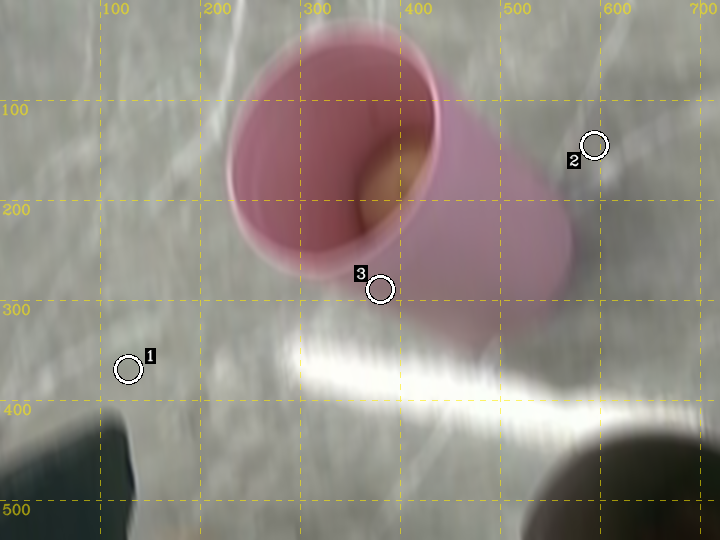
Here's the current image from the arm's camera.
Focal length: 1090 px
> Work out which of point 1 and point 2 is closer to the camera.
point 2
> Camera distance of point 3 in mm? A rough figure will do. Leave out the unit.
473
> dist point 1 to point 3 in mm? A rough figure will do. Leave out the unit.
267
